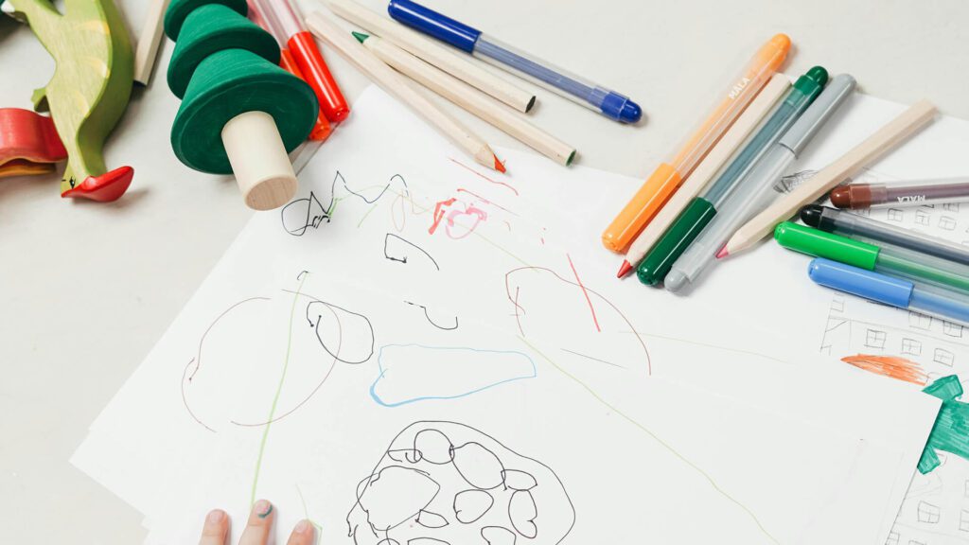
The distance between the lens and pixel (x=366, y=326) is 54.6 centimetres.
The image puts the marker cap at (x=825, y=245) at a depth of 53.6 centimetres.
The distance separating the green marker at (x=729, y=179) and the gray marker at (x=757, y=184) is roughly 1.5 centimetres.
The z-distance from the camera to the wooden pencil at (x=834, y=176) is 54.9 centimetres.
The distance of the wooden pencil at (x=834, y=176) from the blue pen cap at (x=860, y=282) is about 5.9 centimetres.
Looking through the camera, the green marker at (x=729, y=179) is about 56.3 centimetres away.
Along the camera's viewing axis, the blue pen cap at (x=860, y=282) is 52.6 centimetres out.
